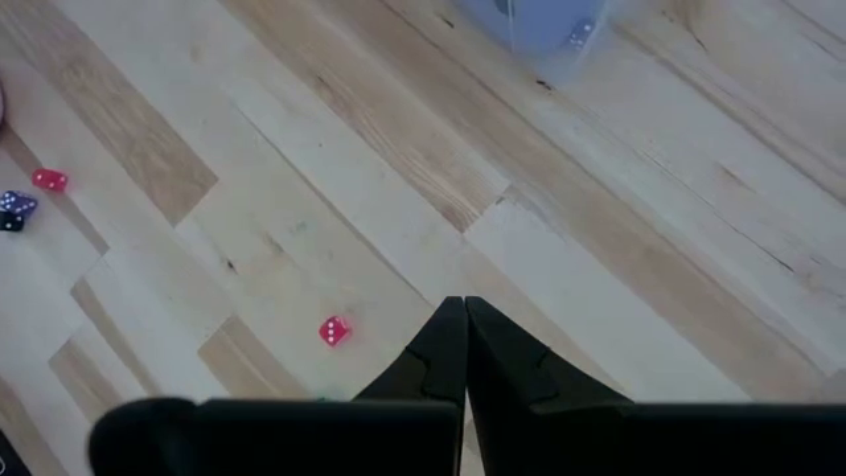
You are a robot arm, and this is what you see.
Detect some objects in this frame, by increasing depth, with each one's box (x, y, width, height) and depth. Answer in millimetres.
red die: [319, 316, 33, 30], 256 mm
clear plastic container: [455, 0, 154, 85], 269 mm
red die: [32, 168, 35, 24], 305 mm

